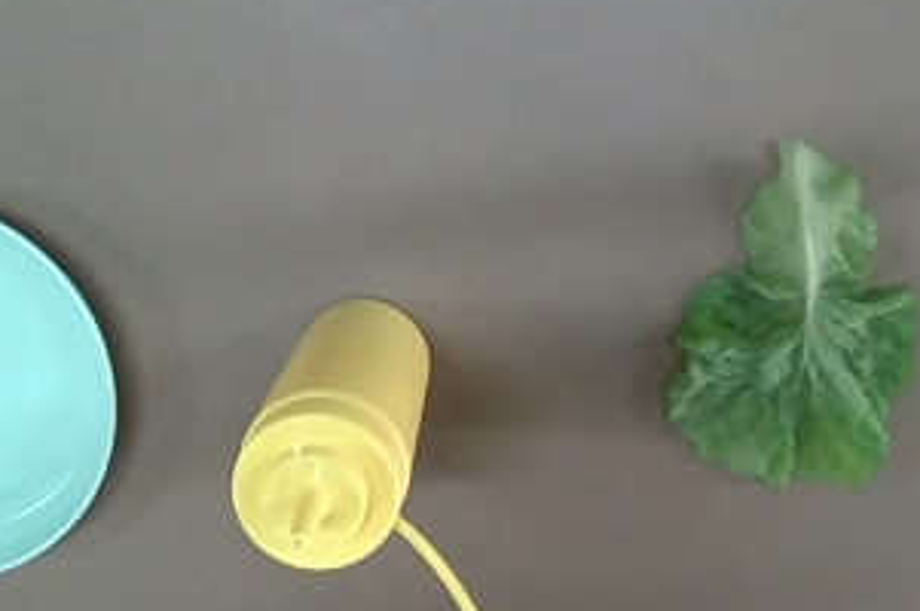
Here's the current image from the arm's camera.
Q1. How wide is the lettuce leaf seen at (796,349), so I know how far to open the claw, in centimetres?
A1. About 10.7 cm, judging by the image.

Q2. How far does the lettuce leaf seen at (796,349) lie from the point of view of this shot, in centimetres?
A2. I'd estimate 56.1 cm.

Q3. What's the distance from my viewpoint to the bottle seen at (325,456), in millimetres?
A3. It's roughly 417 mm from the lens.

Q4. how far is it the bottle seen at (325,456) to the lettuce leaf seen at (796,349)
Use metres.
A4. That's roughly 0.250 m.

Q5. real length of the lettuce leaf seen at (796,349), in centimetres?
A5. About 15.5 cm, I think.

